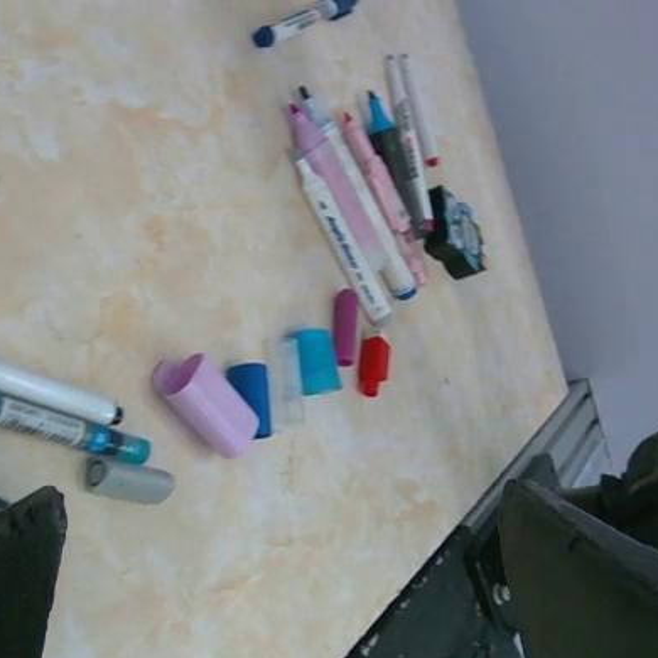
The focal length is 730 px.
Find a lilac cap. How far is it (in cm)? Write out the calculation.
Location: (203, 402)
Opposite edges: (170, 360), (246, 451)
Apparent size = sqrt((246 - 170)^2 + (451 - 360)^2) = 119 px
Real size: about 4.6 cm
Depth = focal length * real size / apparent size = 730 * 4.6 / 119 = 28.2 cm
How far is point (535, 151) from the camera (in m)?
0.749
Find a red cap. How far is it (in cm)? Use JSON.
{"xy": [373, 363], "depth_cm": 40.1}
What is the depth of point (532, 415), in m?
0.629
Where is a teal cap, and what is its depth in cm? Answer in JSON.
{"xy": [314, 360], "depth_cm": 35.0}
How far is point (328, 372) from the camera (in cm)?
35.4
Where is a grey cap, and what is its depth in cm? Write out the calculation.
Location: (129, 481)
Opposite edges: (86, 472), (173, 492)
Apparent size = sqrt((173 - 86)^2 + (492 - 472)^2) = 89 px
Real size: about 3.2 cm
Depth = focal length * real size / apparent size = 730 * 3.2 / 89 = 26.2 cm
